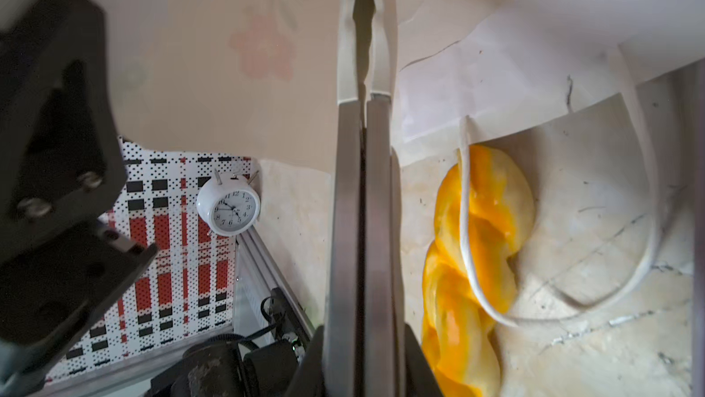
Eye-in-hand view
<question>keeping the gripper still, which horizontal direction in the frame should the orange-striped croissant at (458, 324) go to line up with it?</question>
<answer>left</answer>
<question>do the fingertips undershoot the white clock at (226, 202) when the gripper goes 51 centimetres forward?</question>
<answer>no</answer>
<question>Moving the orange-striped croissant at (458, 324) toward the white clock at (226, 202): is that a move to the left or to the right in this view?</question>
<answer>left</answer>
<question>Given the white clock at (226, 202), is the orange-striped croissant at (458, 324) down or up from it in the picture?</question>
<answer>down</answer>
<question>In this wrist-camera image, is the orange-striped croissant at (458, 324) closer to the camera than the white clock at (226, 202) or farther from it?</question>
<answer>closer</answer>
